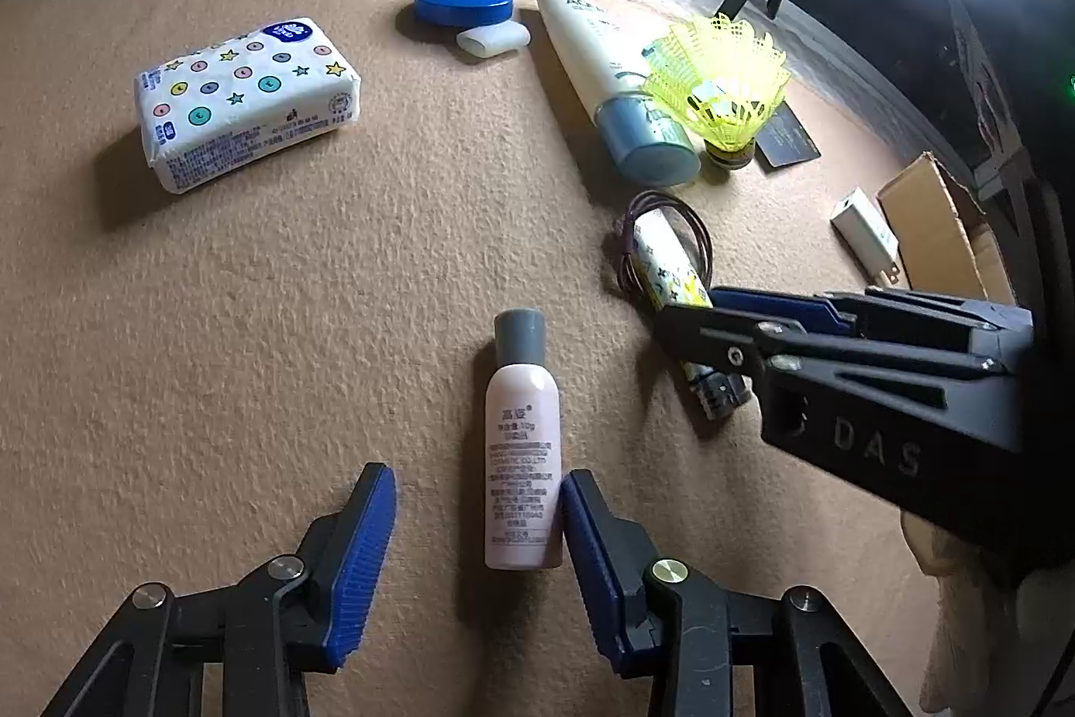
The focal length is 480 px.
On which side should I place a label so it sits over the tissue pack, left or right?
A: right B: left
B
If the lighter were moved halfway toward the blue lid, would it then be right of the blue lid in the camera's view?
A: yes B: no
A
Which way does the tissue pack travel if it's shoved inward, toward the photo's middle, left or right?
A: right B: left
A
If the robot collected items in top-down order as shown in the photo, which of the blue lid or the lighter would be collected later?
A: the lighter B: the blue lid
A
If a radar at the camera scanned the scene, which of the tissue pack or the white eraser would give the longer echo delay?
A: the tissue pack B: the white eraser
B
Using a depth slice that isolates whichever of the blue lid and the tissue pack is nearer, would the slice exclude the tissue pack?
A: yes B: no
B
